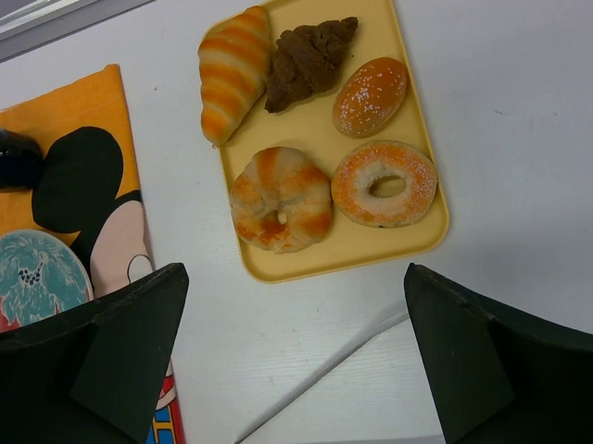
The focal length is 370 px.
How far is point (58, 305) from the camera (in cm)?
48.1
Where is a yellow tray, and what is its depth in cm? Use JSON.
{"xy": [303, 127], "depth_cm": 39.6}
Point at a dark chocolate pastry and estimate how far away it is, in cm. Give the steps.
Position in the image: (309, 55)
Endpoints: (276, 51), (338, 74)
Span in pixels = √((338 − 276)² + (74 − 51)²) = 66 px
Physical span ≈ 6.6 cm
Depth = focal length × physical span ÷ span in pixels = 370 × 6.6 ÷ 66 = 37.0 cm
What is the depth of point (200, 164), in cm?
43.5
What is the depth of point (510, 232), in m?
0.34
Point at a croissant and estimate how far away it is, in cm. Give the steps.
Position in the image: (235, 53)
Endpoints: (201, 77), (268, 75)
Span in pixels = √((268 − 201)² + (77 − 75)²) = 67 px
Physical span ≈ 6.9 cm
Depth = focal length × physical span ÷ span in pixels = 370 × 6.9 ÷ 67 = 38.1 cm
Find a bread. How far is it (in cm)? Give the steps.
Position in the image: (369, 99)
Endpoints: (344, 133), (396, 60)
Span in pixels = √((396 − 344)² + (133 − 60)²) = 90 px
Physical span ≈ 8.1 cm
Depth = focal length × physical span ÷ span in pixels = 370 × 8.1 ÷ 90 = 33.3 cm
